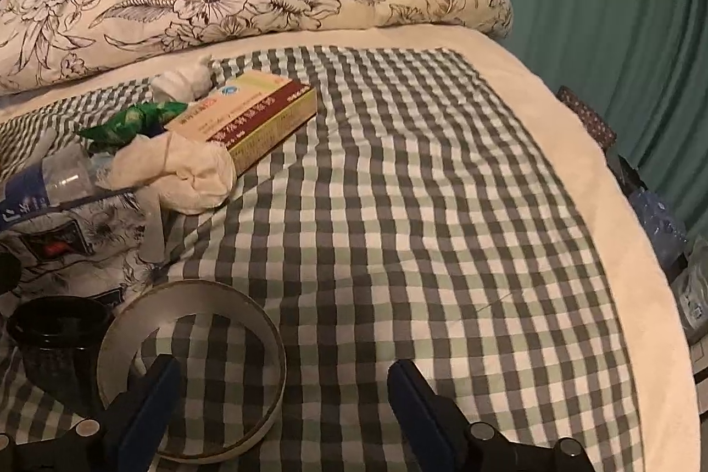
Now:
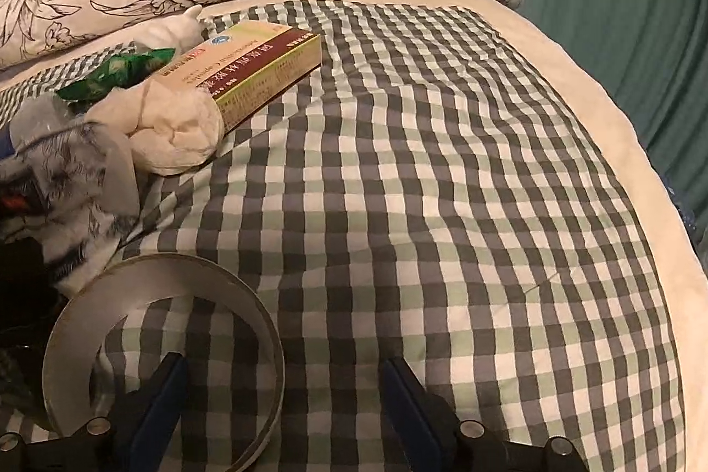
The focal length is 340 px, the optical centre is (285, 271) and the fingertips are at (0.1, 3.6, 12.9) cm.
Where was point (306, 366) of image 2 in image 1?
[301, 367]
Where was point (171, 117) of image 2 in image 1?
[192, 165]
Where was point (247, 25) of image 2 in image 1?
[252, 75]
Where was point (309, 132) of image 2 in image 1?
[305, 180]
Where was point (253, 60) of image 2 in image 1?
[258, 113]
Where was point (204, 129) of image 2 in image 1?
[220, 177]
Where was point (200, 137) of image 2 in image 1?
[217, 183]
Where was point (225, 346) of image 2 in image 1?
[238, 352]
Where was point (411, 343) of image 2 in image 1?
[382, 348]
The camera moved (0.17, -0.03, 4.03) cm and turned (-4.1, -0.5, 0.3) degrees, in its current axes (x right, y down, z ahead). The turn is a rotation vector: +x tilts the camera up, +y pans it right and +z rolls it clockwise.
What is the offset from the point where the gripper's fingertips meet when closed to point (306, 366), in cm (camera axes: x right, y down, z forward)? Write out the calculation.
Match in image 1: (301, 367)
Lens distortion: too large to triangulate
Depth ≈ 12.1 cm
Right of the camera = (x - centre x) · depth / focal length = (306 - 285) · 12.1 / 340 = 0.7 cm
Down from the camera = (y - centre y) · depth / focal length = (366 - 271) · 12.1 / 340 = 3.4 cm
Offset = (right, down, depth) - fingertips = (0.7, 3.4, 12.1) - (0.1, 3.6, 12.9) = (0.6, -0.2, -0.8) cm
Is that point where the fingertips would close? yes
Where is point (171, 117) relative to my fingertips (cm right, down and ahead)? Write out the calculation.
Match in image 1: (192, 165)
Lens distortion: too large to triangulate
Depth ≈ 15.2 cm
Right of the camera ≈ -5.8 cm
Down from the camera ≈ -7.8 cm
Offset = (right, down, depth) - fingertips = (-5.8, -7.8, 15.2) - (0.1, 3.6, 12.9) = (-5.9, -11.4, 2.3) cm
Is that point where the fingertips would close? no
